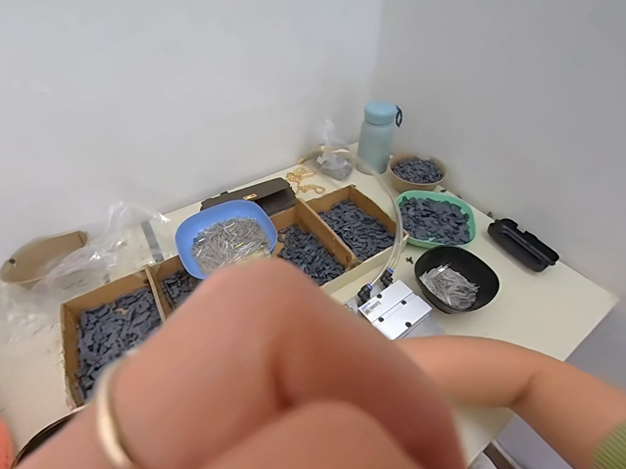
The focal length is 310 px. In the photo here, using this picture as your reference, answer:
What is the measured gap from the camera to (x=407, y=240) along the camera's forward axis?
0.532 m

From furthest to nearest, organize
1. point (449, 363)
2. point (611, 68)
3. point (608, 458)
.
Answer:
point (449, 363)
point (608, 458)
point (611, 68)

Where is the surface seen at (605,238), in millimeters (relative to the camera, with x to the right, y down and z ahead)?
(373, 5, 390)

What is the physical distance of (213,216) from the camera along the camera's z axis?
0.514 meters

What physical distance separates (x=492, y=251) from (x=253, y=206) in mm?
427

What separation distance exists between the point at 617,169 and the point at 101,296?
64.7 cm

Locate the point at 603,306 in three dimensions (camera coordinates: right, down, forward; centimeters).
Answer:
(45.1, 11.1, 47.5)

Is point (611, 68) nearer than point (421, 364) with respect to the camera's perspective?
Yes

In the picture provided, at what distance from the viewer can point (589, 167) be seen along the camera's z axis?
318 mm

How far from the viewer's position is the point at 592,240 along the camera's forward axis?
41.3 centimetres

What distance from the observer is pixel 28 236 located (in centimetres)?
50.1

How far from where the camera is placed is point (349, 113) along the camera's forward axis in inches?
27.00

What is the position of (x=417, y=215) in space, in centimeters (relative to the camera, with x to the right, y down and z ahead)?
(19.9, -3.5, 58.3)

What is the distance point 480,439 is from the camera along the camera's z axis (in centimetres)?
35.4

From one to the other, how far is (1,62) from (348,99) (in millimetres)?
560

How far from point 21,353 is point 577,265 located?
2.724ft

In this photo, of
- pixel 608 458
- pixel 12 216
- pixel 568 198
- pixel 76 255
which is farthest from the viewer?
pixel 12 216

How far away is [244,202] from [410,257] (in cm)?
29.8

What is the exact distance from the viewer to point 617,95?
0.215 m

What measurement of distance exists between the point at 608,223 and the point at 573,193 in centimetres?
5.3

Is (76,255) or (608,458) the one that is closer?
(608,458)

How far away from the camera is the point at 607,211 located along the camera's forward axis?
0.352 meters

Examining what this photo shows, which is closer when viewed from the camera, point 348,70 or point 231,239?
point 231,239
